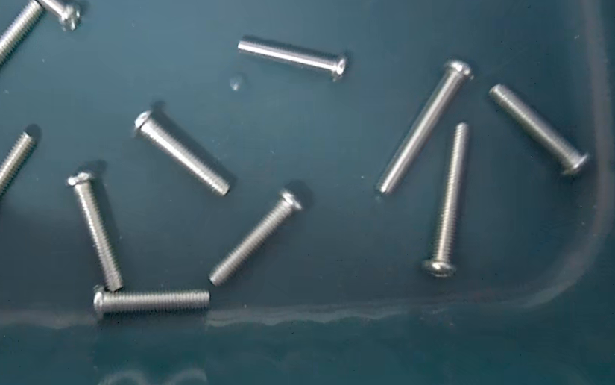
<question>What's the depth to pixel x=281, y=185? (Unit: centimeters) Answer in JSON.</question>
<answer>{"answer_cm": 15.0}</answer>
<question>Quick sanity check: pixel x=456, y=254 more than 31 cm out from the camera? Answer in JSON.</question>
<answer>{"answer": false}</answer>
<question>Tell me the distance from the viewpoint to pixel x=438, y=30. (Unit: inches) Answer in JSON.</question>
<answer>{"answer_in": 6.5}</answer>
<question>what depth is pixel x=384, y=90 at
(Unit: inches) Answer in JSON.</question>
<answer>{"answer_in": 6.2}</answer>
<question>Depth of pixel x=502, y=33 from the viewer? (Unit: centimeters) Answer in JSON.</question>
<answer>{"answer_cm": 16.8}</answer>
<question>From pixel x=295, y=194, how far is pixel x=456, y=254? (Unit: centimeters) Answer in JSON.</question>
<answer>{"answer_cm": 5.1}</answer>
